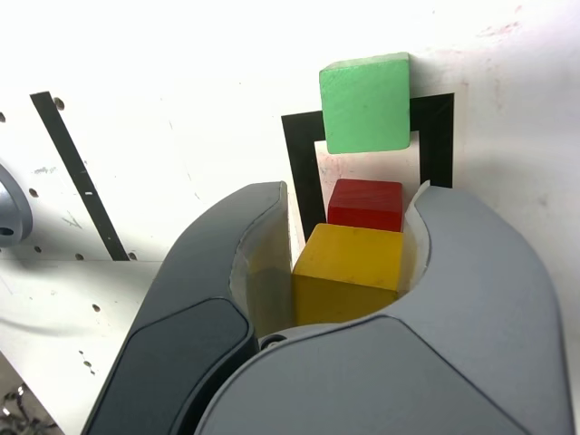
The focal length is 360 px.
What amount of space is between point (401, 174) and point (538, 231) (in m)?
0.087

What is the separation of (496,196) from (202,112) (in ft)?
0.617

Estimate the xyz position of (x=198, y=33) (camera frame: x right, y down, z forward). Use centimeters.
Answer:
(-5.2, -10.9, 20.7)

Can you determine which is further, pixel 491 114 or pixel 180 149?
pixel 180 149

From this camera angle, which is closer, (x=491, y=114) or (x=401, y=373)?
(x=401, y=373)

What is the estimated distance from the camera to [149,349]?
6.7 cm

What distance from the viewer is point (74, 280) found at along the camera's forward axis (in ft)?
1.176

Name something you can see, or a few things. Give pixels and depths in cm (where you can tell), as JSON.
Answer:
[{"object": "yellow cube", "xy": [349, 273]}, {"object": "red cube", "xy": [366, 204], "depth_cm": 18.8}, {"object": "green cube", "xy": [364, 102], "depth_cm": 16.3}]

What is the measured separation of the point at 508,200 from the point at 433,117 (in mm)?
67

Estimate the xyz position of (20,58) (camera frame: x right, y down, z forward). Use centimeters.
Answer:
(-18.9, -11.3, 24.8)

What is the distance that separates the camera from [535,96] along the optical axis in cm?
17.7

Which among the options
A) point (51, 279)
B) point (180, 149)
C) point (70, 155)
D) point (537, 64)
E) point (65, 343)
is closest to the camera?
point (537, 64)

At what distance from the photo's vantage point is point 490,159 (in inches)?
7.75

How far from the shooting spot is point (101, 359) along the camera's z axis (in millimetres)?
424

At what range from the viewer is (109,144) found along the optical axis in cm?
26.3

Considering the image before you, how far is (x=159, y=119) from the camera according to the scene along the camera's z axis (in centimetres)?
24.2

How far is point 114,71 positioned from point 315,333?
240 millimetres

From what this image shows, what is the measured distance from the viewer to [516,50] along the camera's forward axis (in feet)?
0.557
